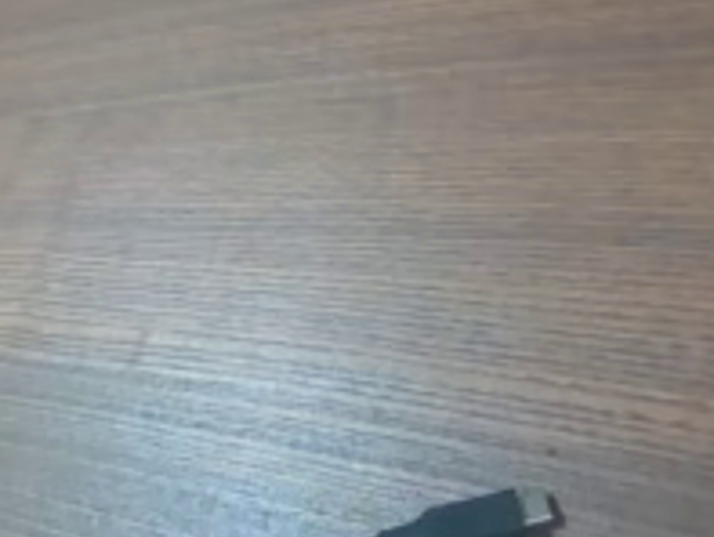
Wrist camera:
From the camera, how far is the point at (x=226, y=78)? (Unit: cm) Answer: around 42.1 cm
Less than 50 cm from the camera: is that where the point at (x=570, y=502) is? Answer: yep
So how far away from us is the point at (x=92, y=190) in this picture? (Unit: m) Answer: around 0.428 m
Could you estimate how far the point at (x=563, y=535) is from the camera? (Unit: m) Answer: around 0.289 m
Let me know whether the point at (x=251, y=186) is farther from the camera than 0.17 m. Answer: yep
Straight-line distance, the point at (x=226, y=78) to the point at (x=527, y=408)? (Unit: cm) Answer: around 17.7 cm
